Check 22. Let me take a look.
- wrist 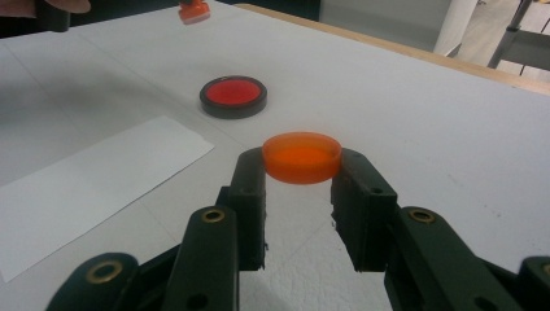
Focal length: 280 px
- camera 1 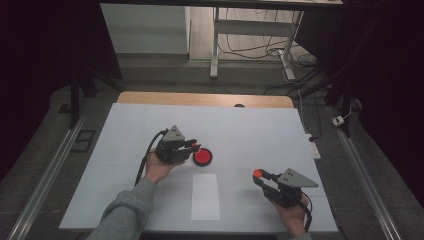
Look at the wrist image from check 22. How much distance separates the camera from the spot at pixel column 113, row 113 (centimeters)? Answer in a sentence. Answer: The spot at pixel column 113, row 113 sits about 27.8cm away.
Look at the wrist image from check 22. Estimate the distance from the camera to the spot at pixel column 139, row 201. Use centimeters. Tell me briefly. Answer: 19.4cm.
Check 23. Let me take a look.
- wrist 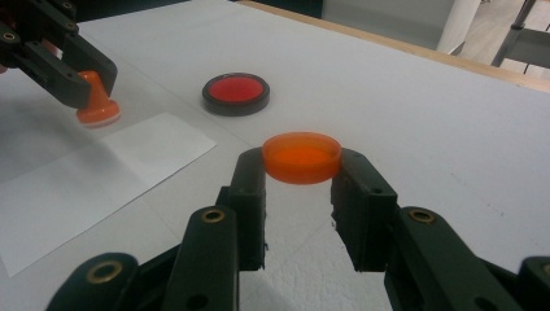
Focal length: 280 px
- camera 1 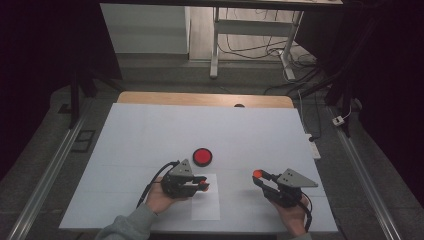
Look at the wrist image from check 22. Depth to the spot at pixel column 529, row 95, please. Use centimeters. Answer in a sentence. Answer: It's 31.2cm away.
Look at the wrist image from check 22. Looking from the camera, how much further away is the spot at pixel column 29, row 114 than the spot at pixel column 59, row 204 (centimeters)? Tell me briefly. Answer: by 8.2cm
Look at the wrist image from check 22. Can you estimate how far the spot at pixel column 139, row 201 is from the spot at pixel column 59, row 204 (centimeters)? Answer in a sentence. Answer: The distance is about 5.4cm.
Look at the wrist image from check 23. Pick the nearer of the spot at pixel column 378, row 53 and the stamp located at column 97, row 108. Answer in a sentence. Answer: It looks like the stamp located at column 97, row 108 is nearer.
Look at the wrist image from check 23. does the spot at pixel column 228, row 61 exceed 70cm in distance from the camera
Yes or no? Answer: No.
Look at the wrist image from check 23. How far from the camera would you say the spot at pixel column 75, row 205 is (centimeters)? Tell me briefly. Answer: Roughly 18.9cm.
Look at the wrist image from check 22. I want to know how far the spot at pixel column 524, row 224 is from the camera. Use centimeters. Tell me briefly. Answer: Approximately 18.2cm.
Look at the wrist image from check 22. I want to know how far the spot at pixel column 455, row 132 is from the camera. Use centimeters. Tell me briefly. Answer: Estimated at 25.9cm.
